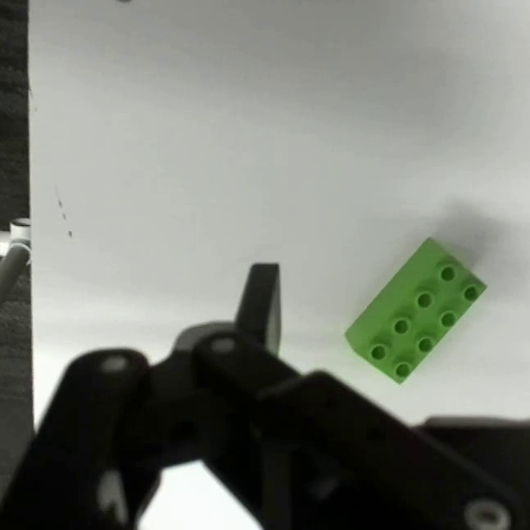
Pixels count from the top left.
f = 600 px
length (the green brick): 0.07 metres
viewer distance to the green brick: 0.29 metres
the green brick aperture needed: 0.04 metres
